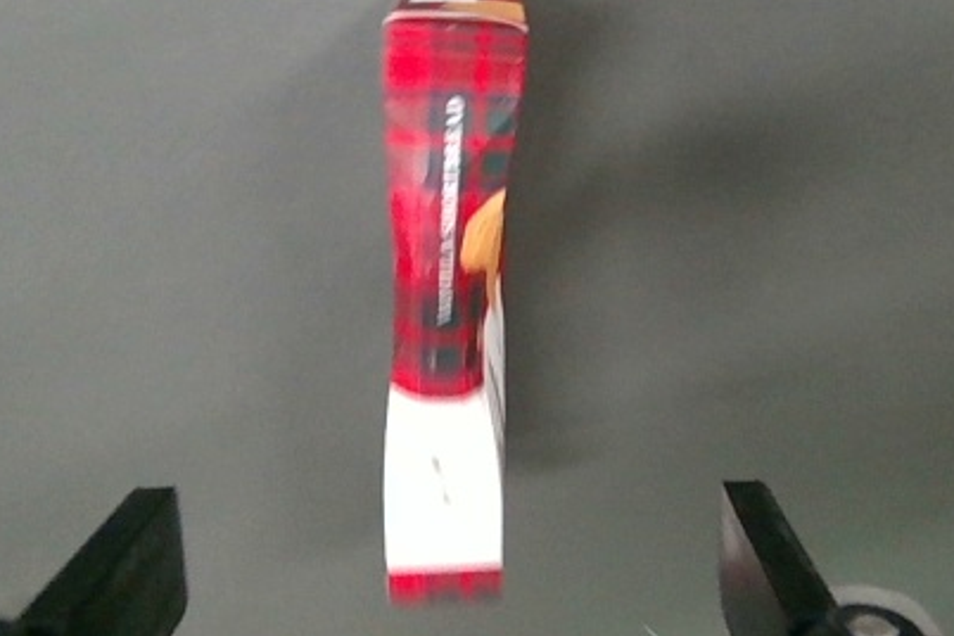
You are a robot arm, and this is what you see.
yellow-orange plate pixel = Not found.
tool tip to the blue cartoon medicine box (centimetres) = Can't see any blue cartoon medicine box.
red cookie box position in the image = (449, 385)
